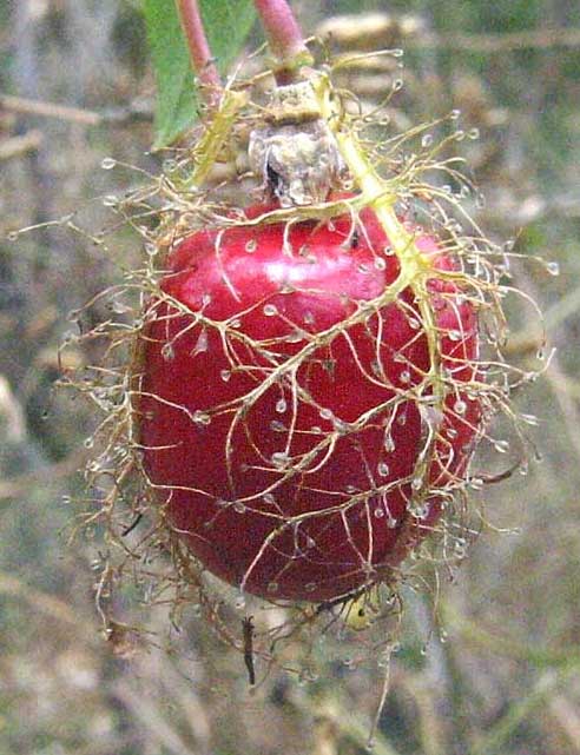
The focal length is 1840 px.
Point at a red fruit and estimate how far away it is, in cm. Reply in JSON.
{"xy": [302, 405], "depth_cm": 12.6}
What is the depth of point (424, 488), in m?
0.131
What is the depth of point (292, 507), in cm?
12.8
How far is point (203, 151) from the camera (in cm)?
13.8
